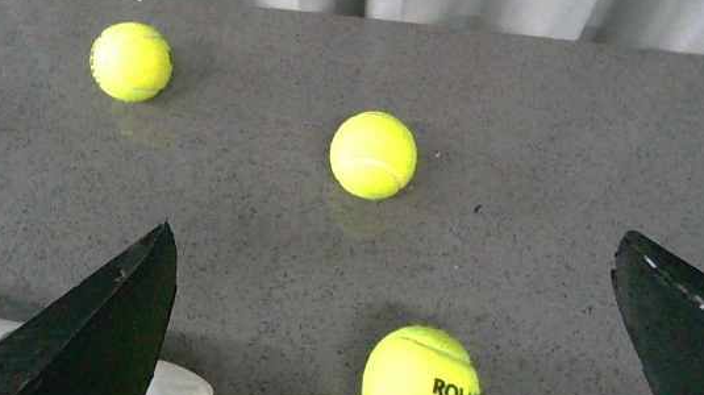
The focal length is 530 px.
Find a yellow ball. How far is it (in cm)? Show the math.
Position in the image: (420, 389)
Edge pixels: (363, 380), (478, 380)
Span in pixels = 478 - 363 = 115 px
Actual span ≈ 6.3 cm
Distance from the camera = focal length · actual span / span in pixels = 530 · 6.3 / 115 = 29.0 cm
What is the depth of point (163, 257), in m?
0.094
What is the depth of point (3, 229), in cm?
39.2
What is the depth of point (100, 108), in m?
0.471
